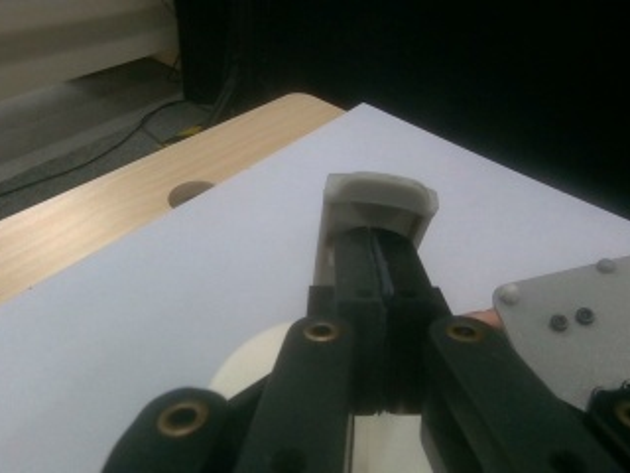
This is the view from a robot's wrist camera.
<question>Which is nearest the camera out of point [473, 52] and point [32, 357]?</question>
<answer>point [32, 357]</answer>
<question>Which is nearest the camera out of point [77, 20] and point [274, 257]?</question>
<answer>point [274, 257]</answer>
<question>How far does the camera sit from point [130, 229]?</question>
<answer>around 0.36 m</answer>
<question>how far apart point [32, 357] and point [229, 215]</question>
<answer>around 0.17 m</answer>
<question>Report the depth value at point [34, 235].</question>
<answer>around 0.35 m</answer>
